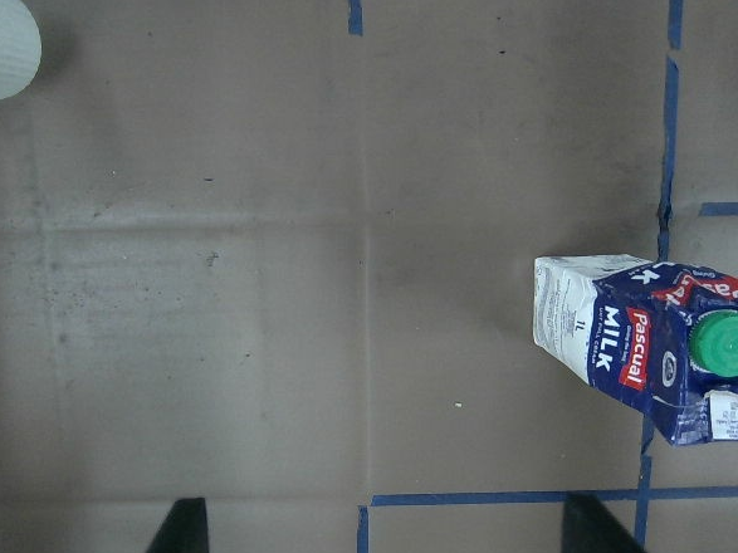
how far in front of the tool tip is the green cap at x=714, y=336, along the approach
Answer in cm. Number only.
11.8
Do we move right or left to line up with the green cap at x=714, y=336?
right
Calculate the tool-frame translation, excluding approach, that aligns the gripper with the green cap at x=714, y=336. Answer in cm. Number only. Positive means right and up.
[16.4, 2.9]
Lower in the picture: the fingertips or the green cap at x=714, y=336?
the fingertips
